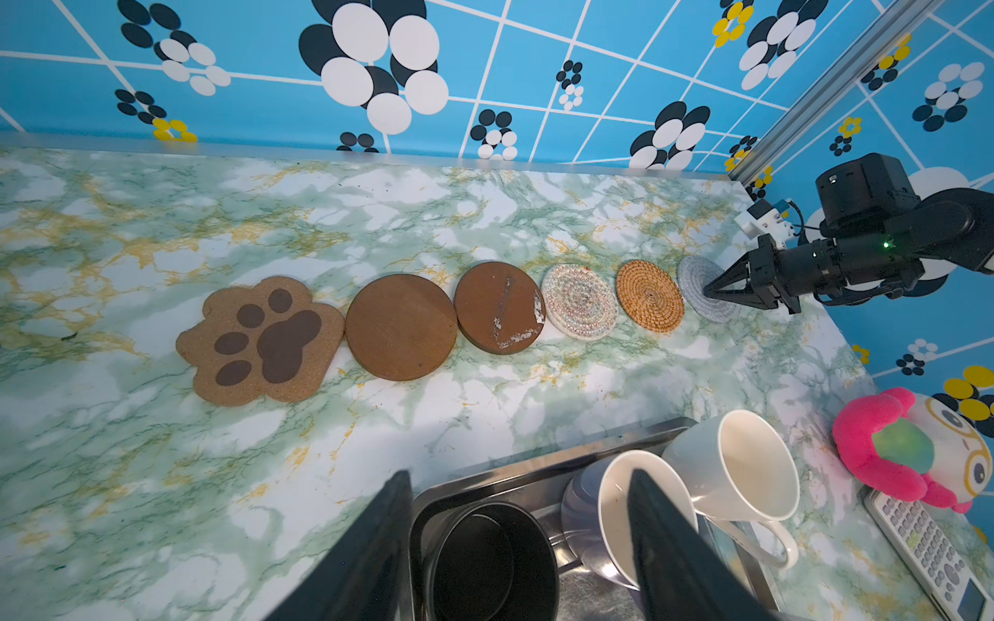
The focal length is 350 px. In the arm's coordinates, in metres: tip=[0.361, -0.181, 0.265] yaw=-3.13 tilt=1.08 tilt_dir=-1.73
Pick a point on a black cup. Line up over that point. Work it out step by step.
Black cup: at (492, 574)
Where the gripper would land: (425, 521)
Error right in the picture ≈ 0.057 m
Error up in the picture ≈ -0.035 m
Picture right, in the arm's axes = (cos(yaw), sin(yaw)) = (cos(-3.13), sin(-3.13)) = (-1.000, -0.012)
Picture up, in the arm's axes = (-sin(yaw), cos(yaw)) = (0.012, -1.000)
Move = error right × picture right + error up × picture up = 0.057 × (-1.000, -0.012) + (-0.035) × (0.012, -1.000) = (-0.057, 0.034) m
Goal = tip + move = (0.361, -0.181) + (-0.057, 0.034) = (0.304, -0.147) m
Distance to move = √((-0.057)² + 0.034²) = 0.066 m
Lined up already (within 0.02 m)? 0.066 ≥ 0.02, so no
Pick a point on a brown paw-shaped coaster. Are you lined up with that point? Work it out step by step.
Brown paw-shaped coaster: at (264, 341)
Where the gripper would land: (425, 521)
Error right in the picture ≈ -0.162 m
Error up in the picture ≈ 0.130 m
Picture right, in the arm's axes = (cos(yaw), sin(yaw)) = (cos(-3.13), sin(-3.13)) = (-1.000, -0.012)
Picture up, in the arm's axes = (-sin(yaw), cos(yaw)) = (0.012, -1.000)
Move = error right × picture right + error up × picture up = -0.162 × (-1.000, -0.012) + 0.130 × (0.012, -1.000) = (0.164, -0.128) m
Goal = tip + move = (0.361, -0.181) + (0.164, -0.128) = (0.525, -0.309) m
Distance to move = √(0.164² + (-0.128)²) = 0.208 m
Lined up (within 0.02 m)? 0.208 ≥ 0.02, so no
